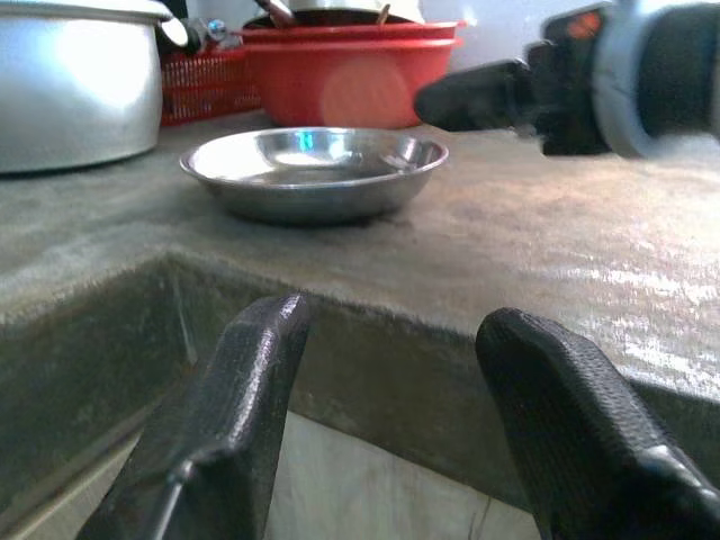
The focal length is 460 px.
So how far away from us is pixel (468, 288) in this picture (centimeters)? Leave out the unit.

19.2

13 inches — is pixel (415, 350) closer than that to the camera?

yes

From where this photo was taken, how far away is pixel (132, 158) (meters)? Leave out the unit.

0.428

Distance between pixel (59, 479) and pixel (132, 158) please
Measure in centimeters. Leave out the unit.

30.8

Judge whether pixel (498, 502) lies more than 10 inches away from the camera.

no

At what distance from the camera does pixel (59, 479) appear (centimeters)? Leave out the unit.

20.7

